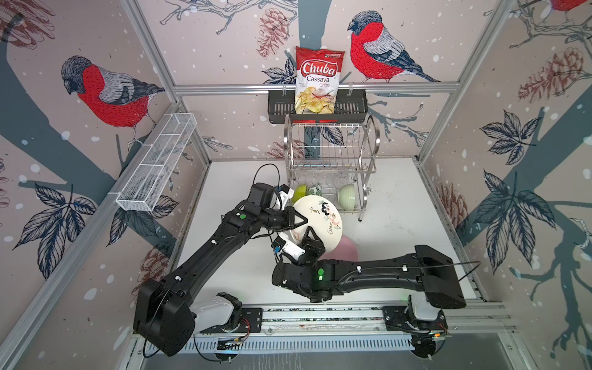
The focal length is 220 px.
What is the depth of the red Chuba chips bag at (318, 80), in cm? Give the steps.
Endpoints: (296, 80), (340, 80)
True size ≈ 17.1 cm
Size in the image = 340 − 296 = 44 px
Depth = focal length × true size / size in the image = 220 × 17.1 / 44 = 85.5 cm
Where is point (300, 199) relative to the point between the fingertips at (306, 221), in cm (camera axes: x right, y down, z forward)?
-2.0, -7.5, -0.1
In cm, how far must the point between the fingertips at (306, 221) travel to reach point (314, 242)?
10.8
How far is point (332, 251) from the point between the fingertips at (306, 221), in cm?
12.9
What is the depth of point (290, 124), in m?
0.90
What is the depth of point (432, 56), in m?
0.88
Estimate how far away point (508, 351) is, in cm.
69.5
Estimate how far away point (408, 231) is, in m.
0.96
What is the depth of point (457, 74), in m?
0.92
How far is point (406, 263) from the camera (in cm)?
45.5
